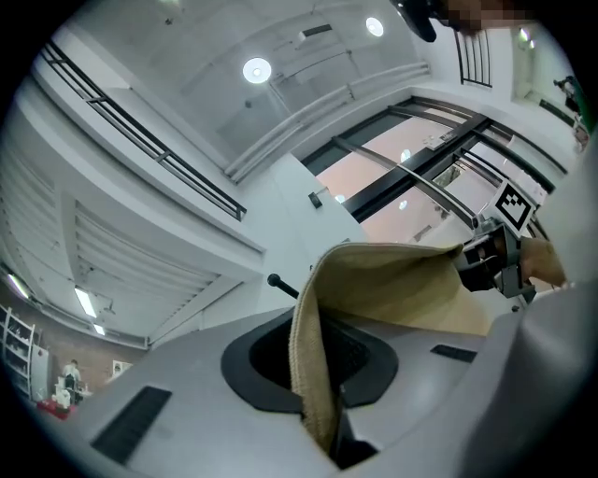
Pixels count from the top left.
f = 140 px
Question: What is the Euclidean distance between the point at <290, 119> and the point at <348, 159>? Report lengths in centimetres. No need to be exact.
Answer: 143

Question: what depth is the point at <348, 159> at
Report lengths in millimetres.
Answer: 2176

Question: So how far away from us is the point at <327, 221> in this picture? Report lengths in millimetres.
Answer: 1302

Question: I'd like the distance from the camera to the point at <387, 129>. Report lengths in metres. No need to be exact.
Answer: 2.10

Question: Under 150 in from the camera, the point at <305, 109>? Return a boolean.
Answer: True

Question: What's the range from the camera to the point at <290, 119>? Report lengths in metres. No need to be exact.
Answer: 2.27

